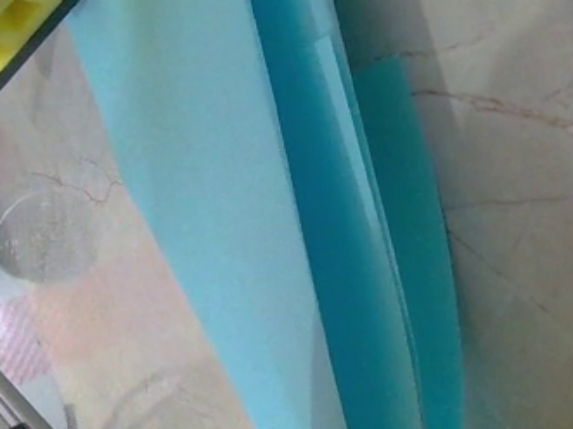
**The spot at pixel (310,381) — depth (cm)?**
9.4 centimeters.

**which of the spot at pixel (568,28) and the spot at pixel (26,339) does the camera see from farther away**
The spot at pixel (26,339).

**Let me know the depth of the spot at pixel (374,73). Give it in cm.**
8.2 centimeters.

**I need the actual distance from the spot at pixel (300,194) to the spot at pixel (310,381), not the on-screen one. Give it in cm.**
2.7 centimeters.

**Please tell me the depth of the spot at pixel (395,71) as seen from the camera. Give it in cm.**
8.0 centimeters.

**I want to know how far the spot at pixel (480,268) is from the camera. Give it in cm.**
7.9 centimeters.

